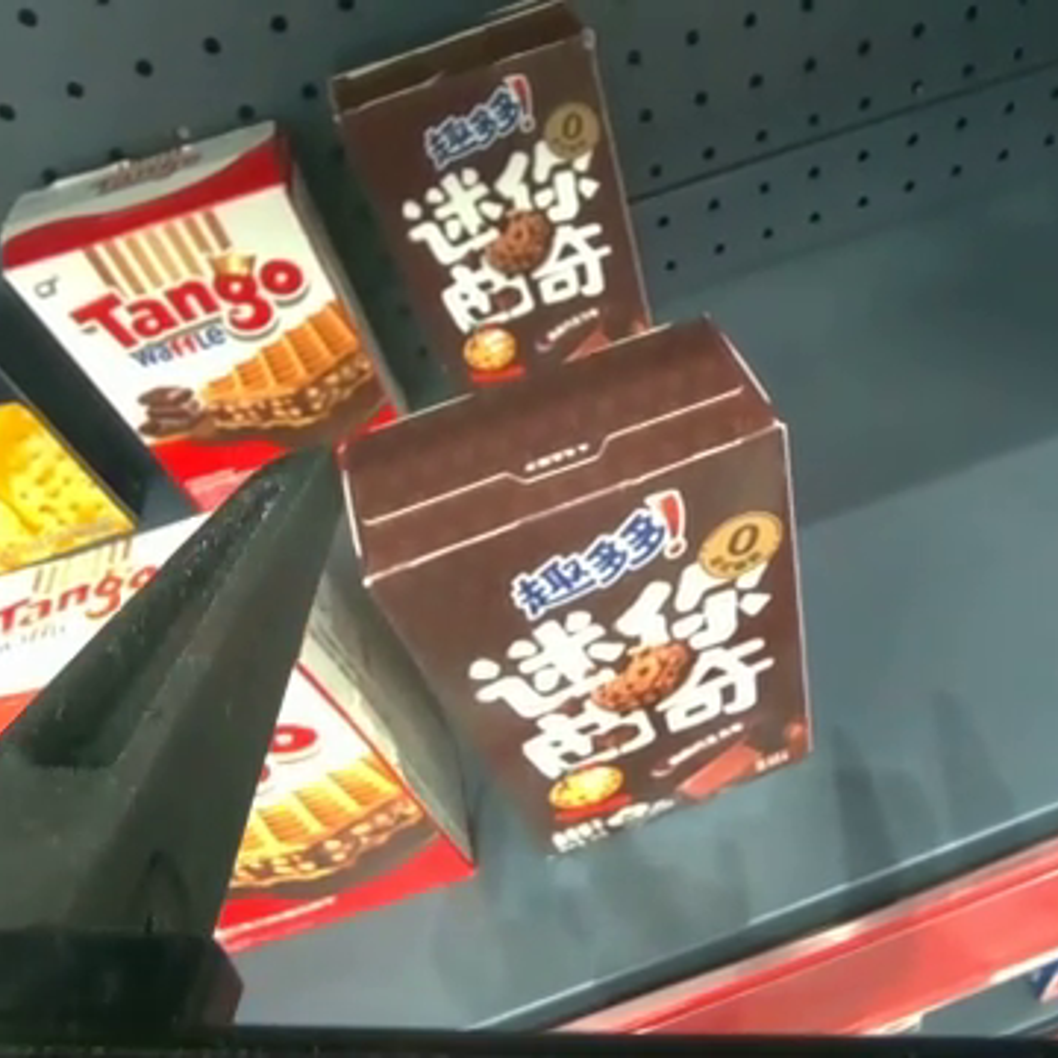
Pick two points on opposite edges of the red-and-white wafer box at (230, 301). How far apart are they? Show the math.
True span ≈ 10.1 cm
Endpoints: (84, 366), (334, 256)
Apparent span = √((334 − 84)² + (366 − 256)²) = 273 px
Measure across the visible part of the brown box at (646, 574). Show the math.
True span ≈ 9.0 cm
Endpoints: (419, 660), (793, 519)
Apparent span = √((793 − 419)² + (660 − 519)²) = 400 px
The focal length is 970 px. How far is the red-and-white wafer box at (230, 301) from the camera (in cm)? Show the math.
Depth = focal length × true span ÷ apparent span = 970 × 10.1 ÷ 273 = 35.9 cm
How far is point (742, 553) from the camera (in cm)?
22.5
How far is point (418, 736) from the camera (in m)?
0.286
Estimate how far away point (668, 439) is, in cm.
20.2
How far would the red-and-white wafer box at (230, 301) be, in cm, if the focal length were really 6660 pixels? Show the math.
Depth = focal length × true span ÷ apparent span = 6660 × 10.1 ÷ 273 = 246.4 cm
